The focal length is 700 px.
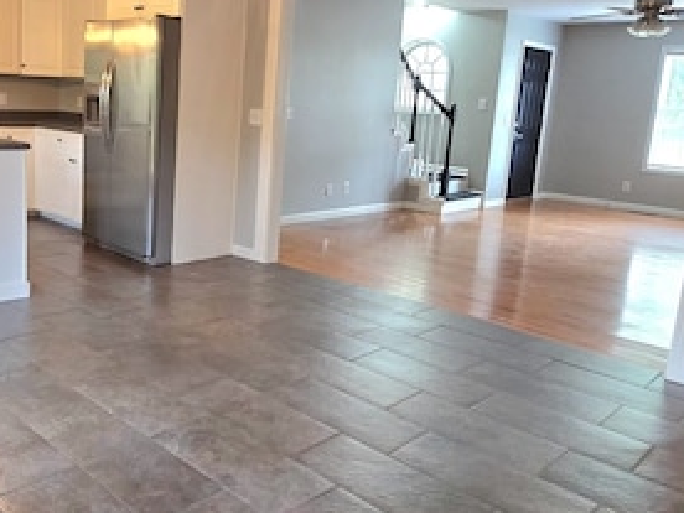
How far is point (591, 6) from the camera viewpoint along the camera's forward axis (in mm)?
8541

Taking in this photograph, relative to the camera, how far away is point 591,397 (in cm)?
343

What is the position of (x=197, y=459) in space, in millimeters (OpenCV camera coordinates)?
(-526, 716, 2419)

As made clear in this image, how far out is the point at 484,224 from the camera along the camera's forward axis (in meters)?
8.04

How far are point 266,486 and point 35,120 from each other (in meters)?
5.53

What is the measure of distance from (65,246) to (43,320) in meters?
1.82

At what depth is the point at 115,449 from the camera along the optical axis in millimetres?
2400

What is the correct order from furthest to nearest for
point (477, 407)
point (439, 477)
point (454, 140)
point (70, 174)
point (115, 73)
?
point (454, 140), point (70, 174), point (115, 73), point (477, 407), point (439, 477)

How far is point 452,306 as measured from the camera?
4.71 meters

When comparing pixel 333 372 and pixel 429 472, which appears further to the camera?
pixel 333 372

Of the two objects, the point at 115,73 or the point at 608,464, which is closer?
the point at 608,464

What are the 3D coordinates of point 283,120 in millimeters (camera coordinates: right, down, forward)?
(-476, -1031, 5231)

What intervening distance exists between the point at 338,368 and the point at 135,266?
2.09 metres

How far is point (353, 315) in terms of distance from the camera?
4.27 metres

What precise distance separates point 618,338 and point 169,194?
2.98 meters

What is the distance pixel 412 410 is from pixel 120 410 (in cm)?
122

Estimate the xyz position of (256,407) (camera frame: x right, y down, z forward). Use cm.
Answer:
(-38, 63, 289)

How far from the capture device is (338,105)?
7.38m

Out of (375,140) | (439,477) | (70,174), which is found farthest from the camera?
(375,140)

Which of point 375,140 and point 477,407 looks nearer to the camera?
point 477,407

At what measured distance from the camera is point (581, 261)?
21.3 feet

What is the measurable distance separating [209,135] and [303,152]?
215 cm

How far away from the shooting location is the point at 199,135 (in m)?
5.02
